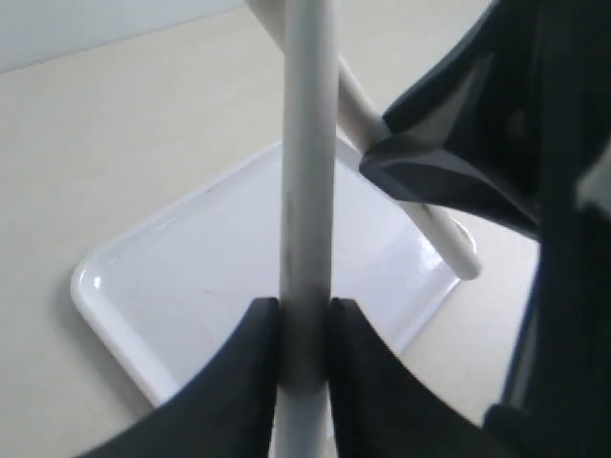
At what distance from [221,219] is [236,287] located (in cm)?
6.2

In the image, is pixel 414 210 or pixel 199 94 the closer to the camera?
pixel 414 210

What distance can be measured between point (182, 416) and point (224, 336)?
0.257m

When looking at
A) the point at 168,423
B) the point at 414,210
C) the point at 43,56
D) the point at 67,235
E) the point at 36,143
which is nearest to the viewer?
the point at 168,423

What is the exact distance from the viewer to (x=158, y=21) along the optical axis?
52.3 centimetres

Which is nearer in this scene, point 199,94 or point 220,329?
point 220,329

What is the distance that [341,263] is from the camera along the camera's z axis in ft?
1.197

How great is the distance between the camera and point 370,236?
38.7cm

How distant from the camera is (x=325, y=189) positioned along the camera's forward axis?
0.360ft

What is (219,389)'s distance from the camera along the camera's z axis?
0.075 metres

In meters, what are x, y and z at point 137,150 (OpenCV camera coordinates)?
(-0.143, -0.049, 0.407)

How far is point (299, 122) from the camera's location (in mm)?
109

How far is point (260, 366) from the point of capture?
0.084m

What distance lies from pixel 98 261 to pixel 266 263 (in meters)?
0.118

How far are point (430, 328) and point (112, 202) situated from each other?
10.21 inches

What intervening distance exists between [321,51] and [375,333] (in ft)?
0.210

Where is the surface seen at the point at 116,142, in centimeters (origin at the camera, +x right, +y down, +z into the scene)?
(-16.2, -5.6, 40.8)

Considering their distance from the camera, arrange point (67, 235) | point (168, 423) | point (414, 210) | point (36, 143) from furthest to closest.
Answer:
point (36, 143) → point (67, 235) → point (414, 210) → point (168, 423)

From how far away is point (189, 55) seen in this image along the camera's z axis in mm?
503

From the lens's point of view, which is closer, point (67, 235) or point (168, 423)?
point (168, 423)

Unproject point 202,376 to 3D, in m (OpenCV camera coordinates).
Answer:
(-0.017, 0.028, 0.080)

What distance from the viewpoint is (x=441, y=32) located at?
618 mm

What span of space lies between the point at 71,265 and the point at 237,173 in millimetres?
147
